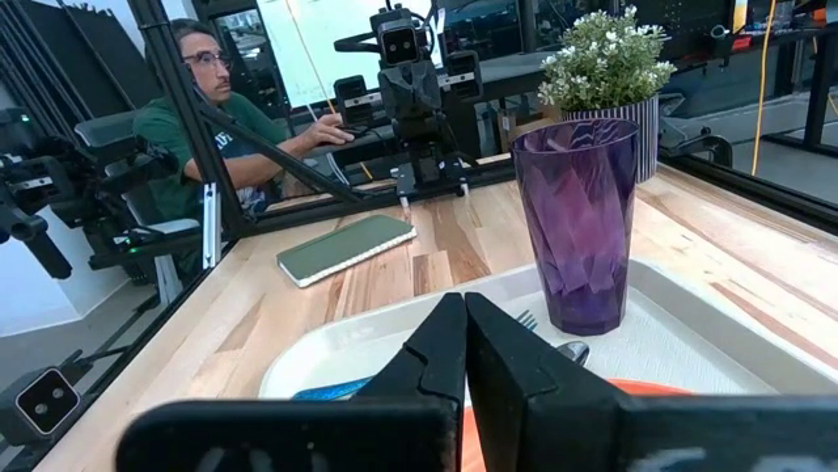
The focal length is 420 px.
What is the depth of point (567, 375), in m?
0.06
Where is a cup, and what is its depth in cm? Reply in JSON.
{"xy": [574, 156], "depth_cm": 27.8}
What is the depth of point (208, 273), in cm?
64.8
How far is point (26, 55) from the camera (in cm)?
211.2
